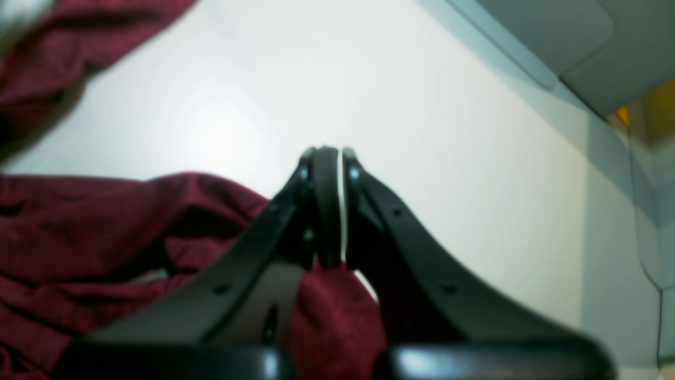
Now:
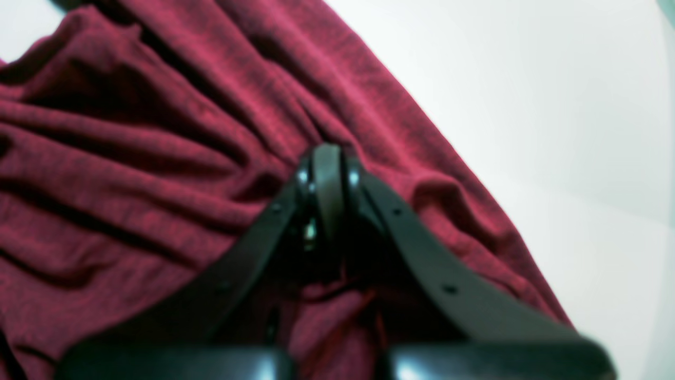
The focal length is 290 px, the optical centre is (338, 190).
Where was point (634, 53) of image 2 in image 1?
[527, 235]
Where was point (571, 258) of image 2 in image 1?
out of view
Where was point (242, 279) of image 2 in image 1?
on the gripper
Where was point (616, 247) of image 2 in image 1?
out of view
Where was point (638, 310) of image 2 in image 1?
out of view
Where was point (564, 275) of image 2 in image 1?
out of view
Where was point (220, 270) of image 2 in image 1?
on the gripper
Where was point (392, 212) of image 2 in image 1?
on the gripper
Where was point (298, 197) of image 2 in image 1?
on the gripper
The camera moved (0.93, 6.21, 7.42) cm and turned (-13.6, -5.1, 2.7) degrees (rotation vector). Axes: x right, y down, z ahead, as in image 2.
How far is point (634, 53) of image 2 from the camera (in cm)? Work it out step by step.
Same point in image 1: (527, 235)
Lens distortion: small
With the camera's turn undone = (527, 235) rotated by (13.6, 5.1, -2.7) degrees = (565, 156)
Shift in y = 156 - 53 = 103 px
Pixels from centre = 156 - 190 = -34 px
Depth = (focal length * move down - pixels from centre * move ahead) / shift = (290 * 6.21 - (-34) * 7.42) / 103 = (1800.9 - (-252.28)) / 103 = 2053.18 / 103 = 19.9 cm
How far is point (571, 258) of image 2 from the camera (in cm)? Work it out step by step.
Same point in image 1: out of view, so can't triangulate
Depth by eye ≈ 13.9 cm
